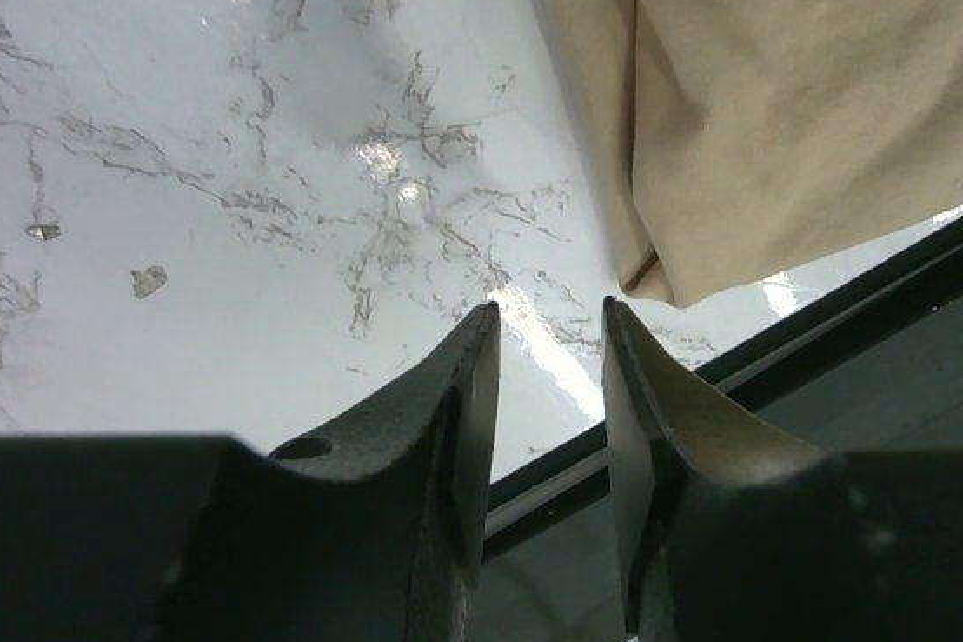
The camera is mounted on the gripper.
The along-axis distance from the fingertips to the tan fabric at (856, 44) works out to 69 mm.
Measured against the claw, the tan fabric lies right.
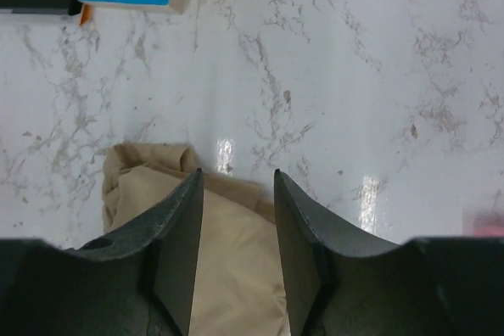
The along-axis distance from the fingertips to the tan fabric at (238, 301) works out to 10 mm.
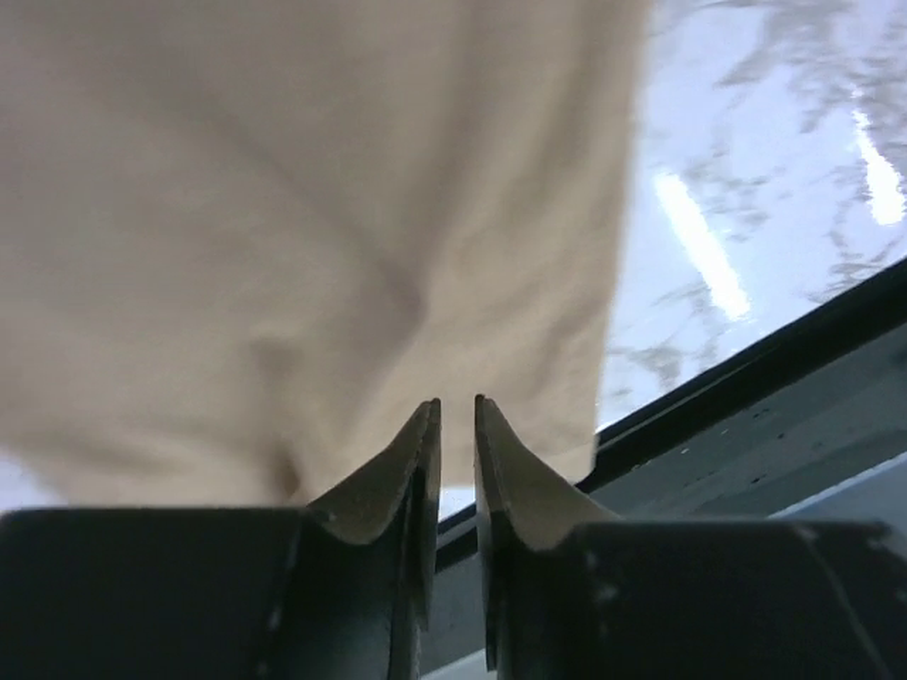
The along-axis distance from the fingertips to the tan cloth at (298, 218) works out to 41 mm.
